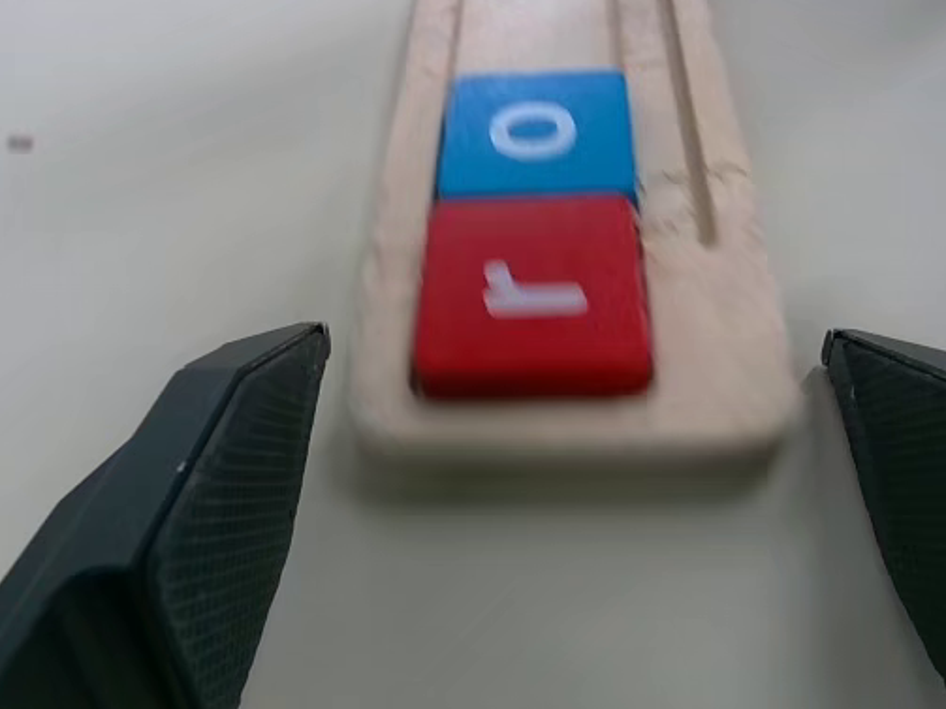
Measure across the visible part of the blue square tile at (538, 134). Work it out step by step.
True size ~ 2.8 cm
Opposite edges: (445, 133), (631, 135)
Apparent size = sqrt((631 - 445)**2 + (135 - 133)**2) = 186 px
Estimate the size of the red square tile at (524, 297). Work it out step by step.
True size ~ 2.8 cm
Opposite edges: (419, 302), (643, 293)
Apparent size = sqrt((643 - 419)**2 + (302 - 293)**2) = 224 px
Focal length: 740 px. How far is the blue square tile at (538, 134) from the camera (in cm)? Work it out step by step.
Distance from the camera = focal length * true size / apparent size = 740 * 2.8 / 186 = 11.1 cm
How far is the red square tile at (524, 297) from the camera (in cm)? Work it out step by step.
Distance from the camera = focal length * true size / apparent size = 740 * 2.8 / 224 = 9.2 cm
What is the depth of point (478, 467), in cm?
9.5
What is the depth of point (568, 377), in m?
0.085
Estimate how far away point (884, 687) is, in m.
0.079
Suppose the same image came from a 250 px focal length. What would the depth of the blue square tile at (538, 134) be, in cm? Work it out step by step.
Distance from the camera = focal length * true size / apparent size = 250 * 2.8 / 186 = 3.8 cm
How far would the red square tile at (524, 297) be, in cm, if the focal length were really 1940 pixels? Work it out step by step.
Distance from the camera = focal length * true size / apparent size = 1940 * 2.8 / 224 = 24.2 cm
